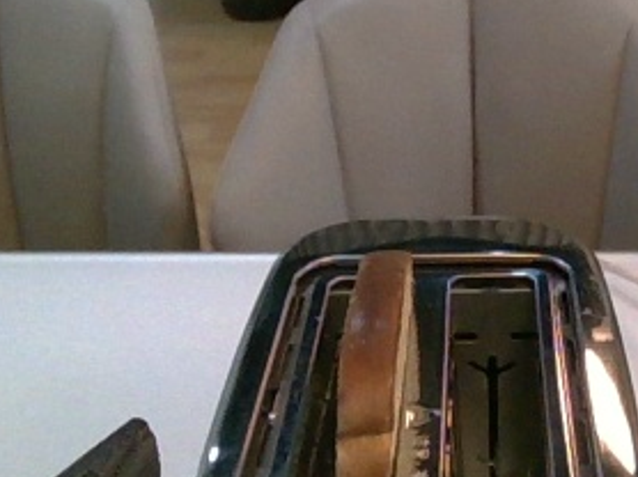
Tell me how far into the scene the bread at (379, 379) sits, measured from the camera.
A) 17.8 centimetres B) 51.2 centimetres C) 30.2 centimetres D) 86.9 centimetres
C)
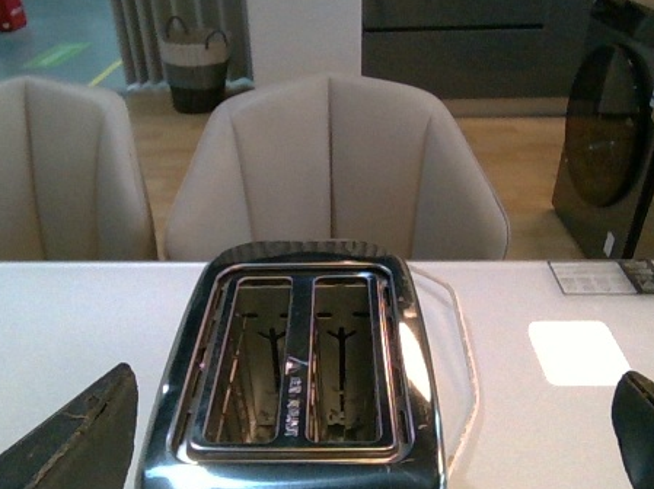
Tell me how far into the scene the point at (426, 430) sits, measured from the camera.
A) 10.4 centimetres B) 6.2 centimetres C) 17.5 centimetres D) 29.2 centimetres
D)
